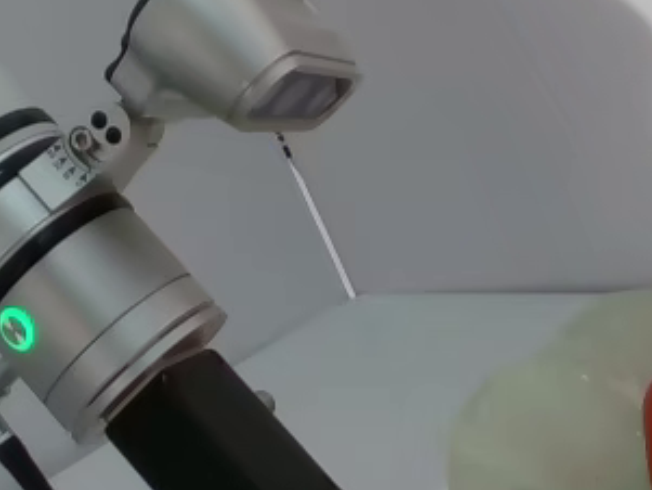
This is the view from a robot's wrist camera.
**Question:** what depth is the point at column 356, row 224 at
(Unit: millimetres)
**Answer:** Maybe 1011 mm.

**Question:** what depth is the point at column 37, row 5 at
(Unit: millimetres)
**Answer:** Maybe 944 mm.

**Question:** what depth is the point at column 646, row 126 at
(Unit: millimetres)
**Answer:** Maybe 730 mm.

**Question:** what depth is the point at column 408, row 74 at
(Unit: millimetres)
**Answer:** Maybe 873 mm.

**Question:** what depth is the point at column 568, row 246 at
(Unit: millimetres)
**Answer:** Maybe 827 mm.

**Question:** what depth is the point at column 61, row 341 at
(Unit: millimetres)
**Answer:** Maybe 354 mm.

